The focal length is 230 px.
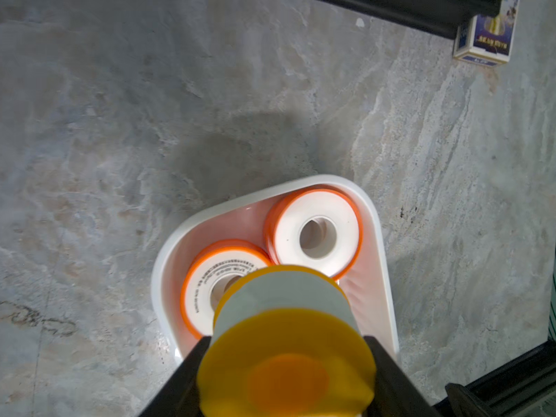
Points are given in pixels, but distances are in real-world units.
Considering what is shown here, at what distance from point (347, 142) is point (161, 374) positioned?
0.28 metres

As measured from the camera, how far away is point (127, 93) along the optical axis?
19.4 centimetres

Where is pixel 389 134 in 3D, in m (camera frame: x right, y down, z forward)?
(0.120, -0.074, 0.247)

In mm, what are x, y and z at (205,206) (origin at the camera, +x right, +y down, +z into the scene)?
(-66, -1, 216)

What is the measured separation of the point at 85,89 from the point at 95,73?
0.01m

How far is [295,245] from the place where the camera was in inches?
7.41

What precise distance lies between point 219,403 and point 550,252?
504mm

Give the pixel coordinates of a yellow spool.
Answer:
[282, 315]

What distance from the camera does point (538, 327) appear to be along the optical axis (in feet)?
1.14

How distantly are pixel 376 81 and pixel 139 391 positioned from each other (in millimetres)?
368

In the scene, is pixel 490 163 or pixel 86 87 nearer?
pixel 86 87

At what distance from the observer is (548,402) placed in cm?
37.7

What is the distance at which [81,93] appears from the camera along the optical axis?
0.615ft

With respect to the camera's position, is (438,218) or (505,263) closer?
(438,218)

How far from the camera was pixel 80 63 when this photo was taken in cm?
18.5

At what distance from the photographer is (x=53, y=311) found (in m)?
0.20

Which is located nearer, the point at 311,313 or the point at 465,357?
the point at 311,313

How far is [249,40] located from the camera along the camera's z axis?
20.8cm
